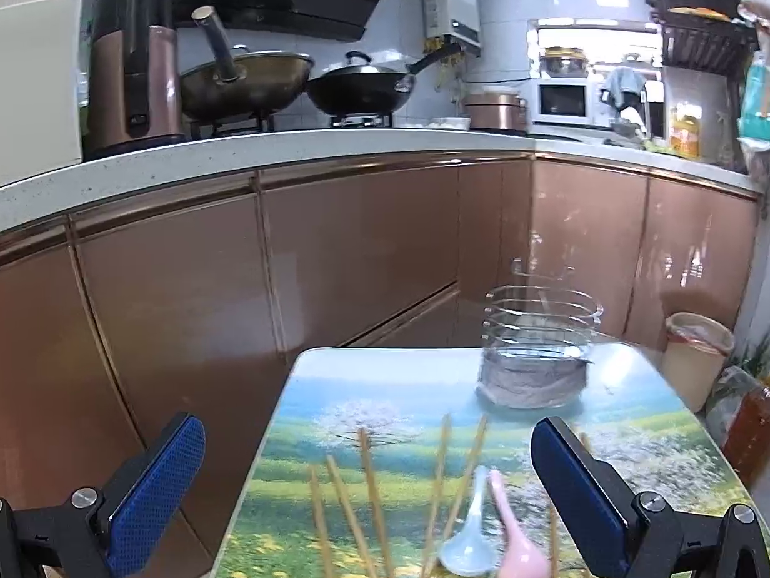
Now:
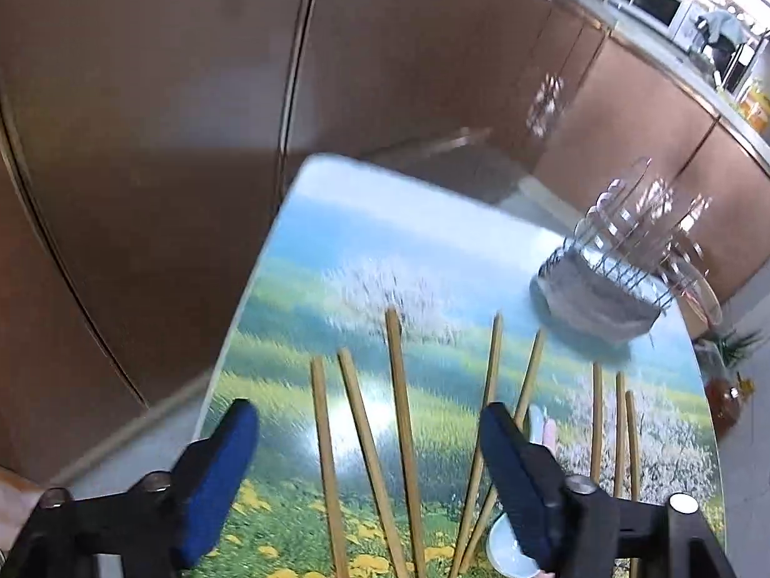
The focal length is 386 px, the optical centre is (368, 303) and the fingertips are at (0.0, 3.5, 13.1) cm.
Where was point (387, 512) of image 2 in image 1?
[364, 546]
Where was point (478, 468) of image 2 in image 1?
[435, 512]
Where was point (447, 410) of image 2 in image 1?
[406, 481]
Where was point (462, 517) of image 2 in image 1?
[424, 545]
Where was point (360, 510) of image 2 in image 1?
[345, 546]
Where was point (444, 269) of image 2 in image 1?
[401, 397]
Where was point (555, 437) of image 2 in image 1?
[504, 483]
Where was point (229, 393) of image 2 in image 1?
[257, 489]
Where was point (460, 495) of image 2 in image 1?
[422, 531]
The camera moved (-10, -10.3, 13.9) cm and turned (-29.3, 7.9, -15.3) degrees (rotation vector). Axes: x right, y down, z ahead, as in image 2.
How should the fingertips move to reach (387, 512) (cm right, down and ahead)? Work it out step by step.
In image 1: (364, 546)
Lens distortion: too large to triangulate
Depth ≈ 22.6 cm
Right of the camera ≈ 1.3 cm
Down from the camera ≈ 13.7 cm
Offset = (right, down, depth) - fingertips = (1.3, 13.7, 22.6) - (0.0, 3.5, 13.1) = (1.3, 10.2, 9.5) cm
Would the fingertips close on that exact spot? no
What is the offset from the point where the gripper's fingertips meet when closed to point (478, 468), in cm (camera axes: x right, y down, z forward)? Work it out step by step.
In image 1: (435, 512)
Lens distortion: too large to triangulate
Depth ≈ 25.7 cm
Right of the camera ≈ 8.1 cm
Down from the camera ≈ 12.2 cm
Offset = (right, down, depth) - fingertips = (8.1, 12.2, 25.7) - (0.0, 3.5, 13.1) = (8.1, 8.7, 12.6) cm
Would the fingertips close on that exact spot? no
